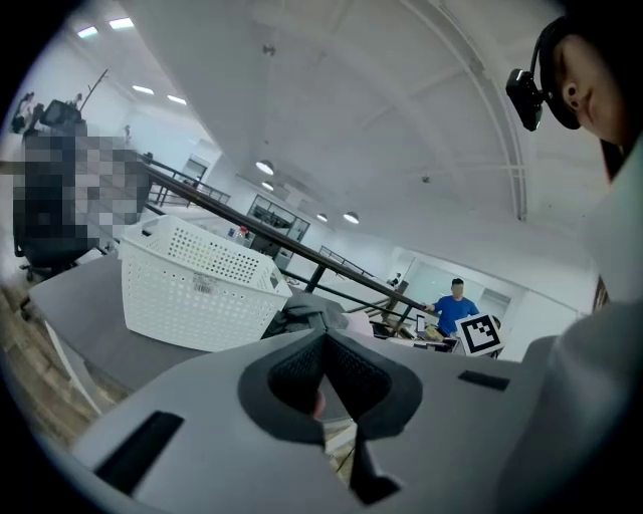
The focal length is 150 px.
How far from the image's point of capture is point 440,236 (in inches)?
127.24

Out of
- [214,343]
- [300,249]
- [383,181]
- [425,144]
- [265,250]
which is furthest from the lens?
[265,250]

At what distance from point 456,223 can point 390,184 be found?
206.2 centimetres

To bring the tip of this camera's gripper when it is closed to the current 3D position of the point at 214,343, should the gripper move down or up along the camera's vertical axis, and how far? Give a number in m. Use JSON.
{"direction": "down", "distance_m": 0.148}

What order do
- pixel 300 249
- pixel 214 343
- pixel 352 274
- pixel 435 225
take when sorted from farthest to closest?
1. pixel 435 225
2. pixel 352 274
3. pixel 300 249
4. pixel 214 343

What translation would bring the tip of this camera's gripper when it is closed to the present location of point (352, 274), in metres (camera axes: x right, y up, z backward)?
(0.230, -0.116, -1.149)

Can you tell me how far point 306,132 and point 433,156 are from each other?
120.56 inches

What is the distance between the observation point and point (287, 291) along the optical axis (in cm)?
33.9

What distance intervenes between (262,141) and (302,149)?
1479 mm

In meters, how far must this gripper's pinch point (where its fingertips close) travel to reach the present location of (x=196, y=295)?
0.261

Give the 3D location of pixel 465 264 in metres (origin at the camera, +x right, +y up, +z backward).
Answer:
(2.994, -0.212, -2.523)

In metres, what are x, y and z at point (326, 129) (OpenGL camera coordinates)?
(0.053, 3.010, -3.032)

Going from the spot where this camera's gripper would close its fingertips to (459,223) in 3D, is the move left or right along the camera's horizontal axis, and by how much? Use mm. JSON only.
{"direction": "right", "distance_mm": 3379}

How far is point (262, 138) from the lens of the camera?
3.981 meters

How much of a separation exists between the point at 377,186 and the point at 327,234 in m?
4.233

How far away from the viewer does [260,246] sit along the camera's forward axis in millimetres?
7998

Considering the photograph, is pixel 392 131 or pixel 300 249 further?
pixel 392 131

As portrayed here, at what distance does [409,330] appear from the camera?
1.323m

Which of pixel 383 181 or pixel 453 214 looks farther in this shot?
pixel 383 181

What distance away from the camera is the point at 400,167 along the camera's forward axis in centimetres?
314.7

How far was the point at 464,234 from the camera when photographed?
273.3 centimetres

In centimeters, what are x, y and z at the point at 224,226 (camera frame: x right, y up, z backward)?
(-494.2, 140.7, -674.2)

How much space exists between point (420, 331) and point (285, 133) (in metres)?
5.263

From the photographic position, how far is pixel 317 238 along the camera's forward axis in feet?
26.376

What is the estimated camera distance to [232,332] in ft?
0.930

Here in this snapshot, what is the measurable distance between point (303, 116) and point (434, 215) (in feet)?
13.897
